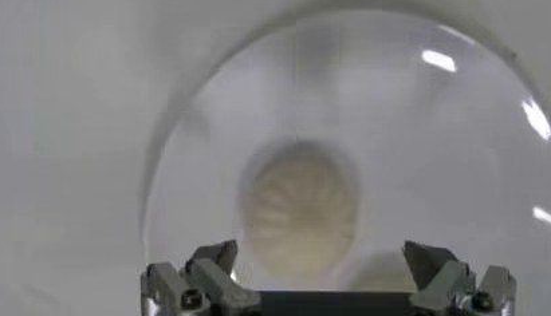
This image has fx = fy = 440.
Does the gap between the lens and the spot at x=334, y=308 exceed 30 centimetres? (yes/no) No.
Need depth of the spot at x=504, y=126 from the camera. A rough figure will do. 32 centimetres.
What's the z-distance of the pleated baozi located at x=299, y=210 from the camera? A rough figure will do. 32 centimetres.
how far is it the spot at x=180, y=135 to the spot at x=329, y=225
A rough figure will do. 12 centimetres.
Compute the depth of the spot at x=126, y=126 in camera coordinates. A rough figure will do. 32 centimetres.
dist the spot at x=31, y=87 to the spot at x=504, y=126? A rough figure will do. 35 centimetres.
Depth estimate for the spot at x=329, y=225, please. A rough figure will do. 32 centimetres.
